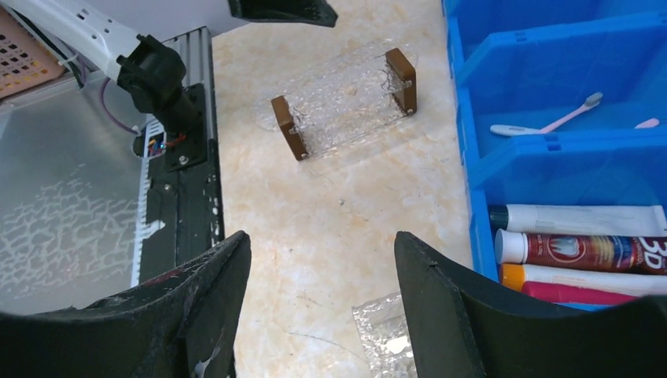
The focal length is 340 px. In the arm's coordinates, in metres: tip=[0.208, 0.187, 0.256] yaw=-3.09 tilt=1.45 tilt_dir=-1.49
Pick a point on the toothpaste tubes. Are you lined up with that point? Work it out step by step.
Toothpaste tubes: pixel (580, 240)
Where the gripper would land if lowered straight down: (375, 339)
Gap right in the picture ≈ 0.206 m
Gap up in the picture ≈ 0.073 m
Picture right, in the arm's axes = (cos(yaw), sin(yaw)) = (cos(-3.09), sin(-3.09)) = (-0.999, -0.052)
Picture up, in the arm's axes = (-sin(yaw), cos(yaw)) = (0.052, -0.999)
Move = gap right × picture right + gap up × picture up = 0.206 × (-0.999, -0.052) + 0.073 × (0.052, -0.999) = (-0.202, -0.084) m
Goal = tip + move = (0.208, 0.187) + (-0.202, -0.084) = (0.006, 0.103) m
Length of the move = √((-0.202)² + (-0.084)²) = 0.219 m
Lined up (within 0.02 m)? 0.219 ≥ 0.02, so no
